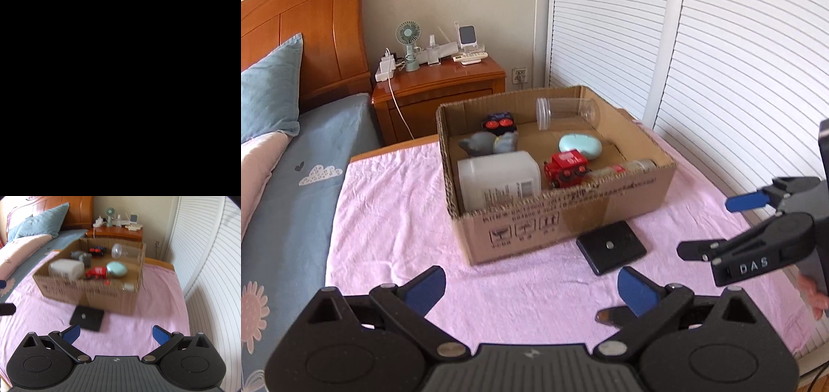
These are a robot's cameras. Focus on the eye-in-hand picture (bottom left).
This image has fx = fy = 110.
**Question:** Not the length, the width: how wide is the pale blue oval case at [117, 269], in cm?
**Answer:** 5 cm

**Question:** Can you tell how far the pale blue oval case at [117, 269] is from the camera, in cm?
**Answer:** 28 cm

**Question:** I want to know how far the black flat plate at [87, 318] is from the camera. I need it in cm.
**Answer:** 22 cm

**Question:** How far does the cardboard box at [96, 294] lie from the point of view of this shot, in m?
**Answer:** 0.20 m

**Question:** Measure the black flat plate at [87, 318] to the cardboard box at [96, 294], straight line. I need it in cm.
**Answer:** 6 cm

